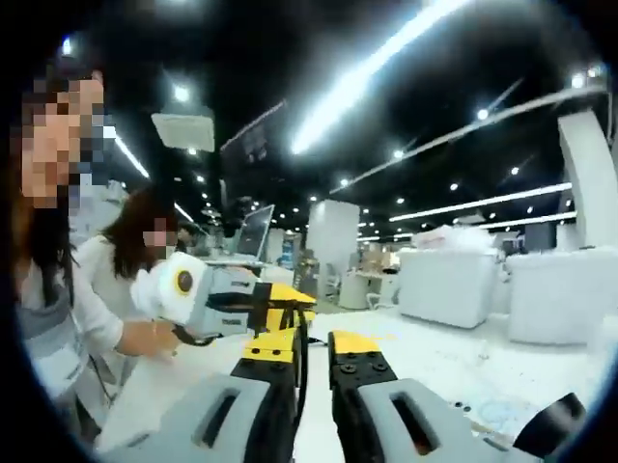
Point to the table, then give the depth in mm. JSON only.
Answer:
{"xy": [435, 357], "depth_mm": 351}

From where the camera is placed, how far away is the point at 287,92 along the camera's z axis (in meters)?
2.038

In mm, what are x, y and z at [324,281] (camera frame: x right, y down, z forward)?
(129, 1147, 4720)

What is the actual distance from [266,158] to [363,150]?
118.60 inches

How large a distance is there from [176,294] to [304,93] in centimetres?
258.9

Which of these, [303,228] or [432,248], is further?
[303,228]

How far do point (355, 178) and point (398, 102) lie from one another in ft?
7.476

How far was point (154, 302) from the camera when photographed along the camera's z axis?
15.1cm

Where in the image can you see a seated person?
[130, 250]

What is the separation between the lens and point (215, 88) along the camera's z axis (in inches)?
71.72

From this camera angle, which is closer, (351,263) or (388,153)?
(388,153)

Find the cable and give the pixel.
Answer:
[304,378]

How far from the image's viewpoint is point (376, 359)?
70 mm

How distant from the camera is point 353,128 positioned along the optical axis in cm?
287.8

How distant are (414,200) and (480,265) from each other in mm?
5091

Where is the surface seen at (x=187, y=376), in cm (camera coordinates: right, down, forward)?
(-21.0, 23.1, 21.2)

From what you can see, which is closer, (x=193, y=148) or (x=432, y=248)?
(x=432, y=248)

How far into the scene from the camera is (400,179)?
425.9 cm

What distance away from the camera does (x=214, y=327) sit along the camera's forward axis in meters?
0.181

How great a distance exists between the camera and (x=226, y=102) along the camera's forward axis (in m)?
2.109
